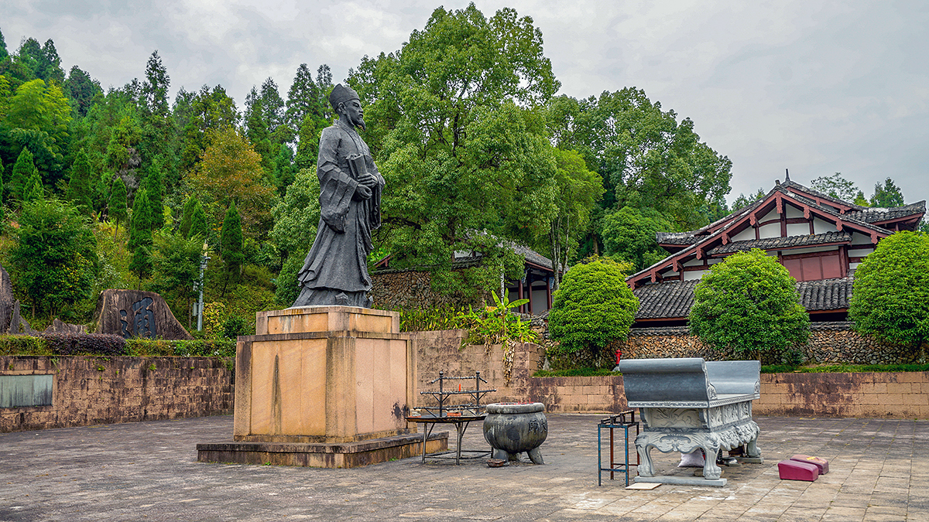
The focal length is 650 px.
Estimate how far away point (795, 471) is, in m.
6.20
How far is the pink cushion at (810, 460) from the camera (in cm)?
661.3
